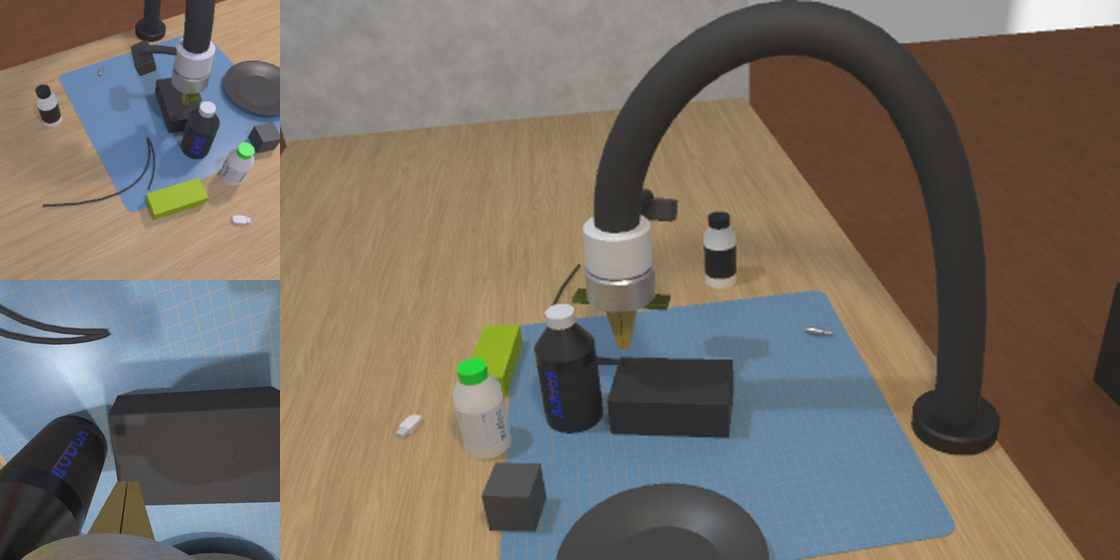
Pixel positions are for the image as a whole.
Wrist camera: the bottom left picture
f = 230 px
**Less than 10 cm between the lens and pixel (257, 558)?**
no

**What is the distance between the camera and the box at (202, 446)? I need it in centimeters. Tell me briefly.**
Approximately 16.4 cm.

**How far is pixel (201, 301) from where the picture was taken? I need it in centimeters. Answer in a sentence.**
I'd estimate 17.0 cm.

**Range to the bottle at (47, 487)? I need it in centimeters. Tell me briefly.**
12.6 cm.

